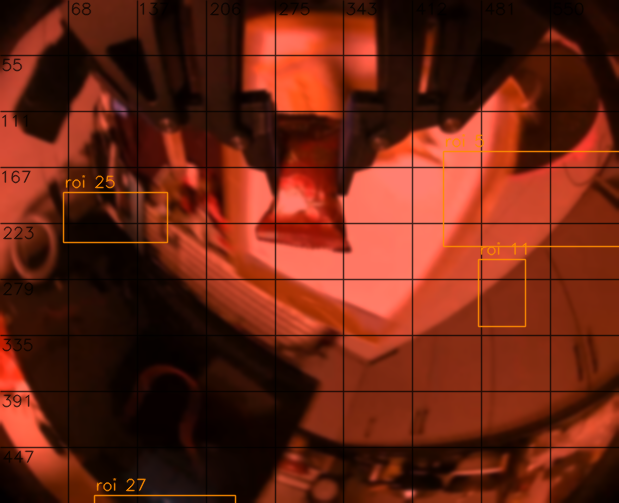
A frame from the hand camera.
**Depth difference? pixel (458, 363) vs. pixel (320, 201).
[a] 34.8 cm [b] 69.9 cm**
b

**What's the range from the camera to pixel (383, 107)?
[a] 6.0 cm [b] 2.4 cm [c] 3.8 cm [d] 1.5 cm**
a

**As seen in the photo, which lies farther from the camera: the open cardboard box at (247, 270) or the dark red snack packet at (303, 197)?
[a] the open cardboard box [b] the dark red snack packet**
a

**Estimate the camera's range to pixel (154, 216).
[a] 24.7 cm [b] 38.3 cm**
b

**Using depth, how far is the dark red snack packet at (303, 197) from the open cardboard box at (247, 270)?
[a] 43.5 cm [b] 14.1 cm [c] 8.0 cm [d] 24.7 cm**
d

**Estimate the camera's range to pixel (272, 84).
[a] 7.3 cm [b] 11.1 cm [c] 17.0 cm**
c

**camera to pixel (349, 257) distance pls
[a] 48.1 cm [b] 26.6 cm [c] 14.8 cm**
b

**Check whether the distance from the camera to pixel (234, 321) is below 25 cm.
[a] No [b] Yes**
a

